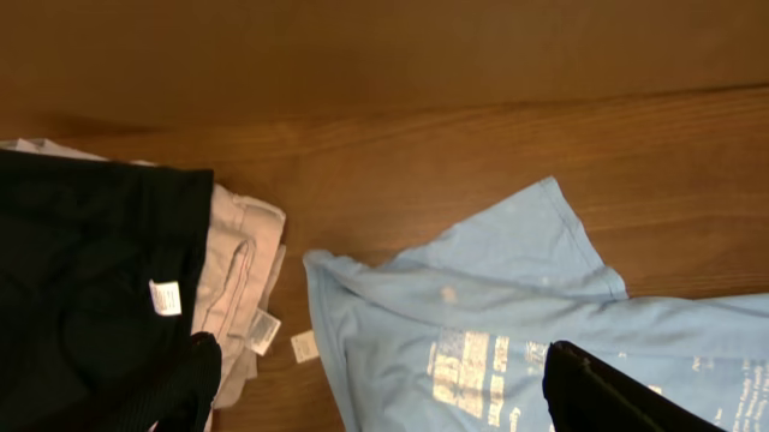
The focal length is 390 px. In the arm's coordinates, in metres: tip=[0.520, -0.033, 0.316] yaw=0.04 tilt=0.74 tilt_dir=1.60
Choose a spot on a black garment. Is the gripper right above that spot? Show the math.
Black garment: pixel (105, 221)
Spot straight below the gripper: (379, 335)
Error right in the image ~ -0.236 m
Error up in the image ~ 0.090 m
Image right, in the arm's axes = (cos(yaw), sin(yaw)) = (cos(0.04), sin(0.04)) = (0.999, 0.040)
Image up, in the arm's axes = (-sin(yaw), cos(yaw)) = (-0.040, 0.999)
Move = error right * image right + error up * image up = -0.236 * (0.999, 0.040) + 0.090 * (-0.040, 0.999) = (-0.239, 0.080) m
New position = tip + move = (0.520, -0.033) + (-0.239, 0.080) = (0.281, 0.047) m
Distance to move = sqrt((-0.239)**2 + 0.080**2) = 0.252 m
Lined up (within 0.02 m)? 0.252 >= 0.02, so no
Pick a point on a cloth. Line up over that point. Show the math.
Cloth: pixel (439, 323)
Spot straight below the gripper: (379, 335)
Error right in the image ~ 0.062 m
Error up in the image ~ 0.013 m
Image right, in the arm's axes = (cos(yaw), sin(yaw)) = (cos(0.04), sin(0.04)) = (0.999, 0.040)
Image up, in the arm's axes = (-sin(yaw), cos(yaw)) = (-0.040, 0.999)
Move = error right * image right + error up * image up = 0.062 * (0.999, 0.040) + 0.013 * (-0.040, 0.999) = (0.061, 0.015) m
New position = tip + move = (0.520, -0.033) + (0.061, 0.015) = (0.581, -0.018) m
Distance to move = sqrt(0.061**2 + 0.015**2) = 0.063 m
Lined up already (within 0.02 m)? 0.063 >= 0.02, so no
